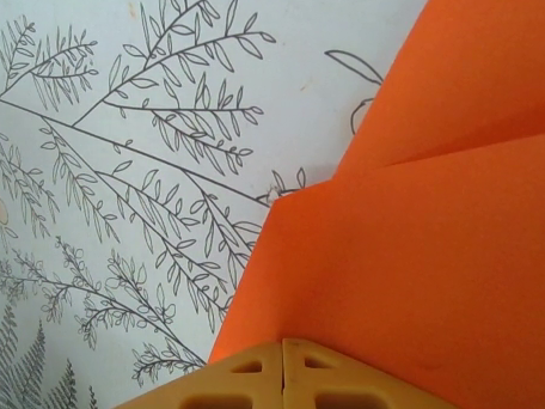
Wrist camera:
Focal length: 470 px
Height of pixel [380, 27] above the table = 0.0 cm
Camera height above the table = 6.8 cm
